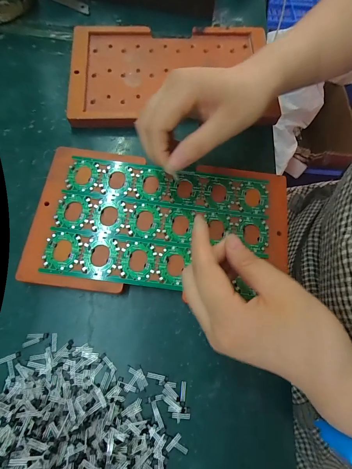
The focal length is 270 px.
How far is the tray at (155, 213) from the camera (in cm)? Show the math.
Edges: (33, 216), (287, 250)
Real size ~ 24.4 cm
Size in pixels = sqrt((287 - 33)**2 + (250 - 216)**2) = 256 px
Depth = focal length * real size / size in pixels = 270 * 24.4 / 256 = 25.7 cm
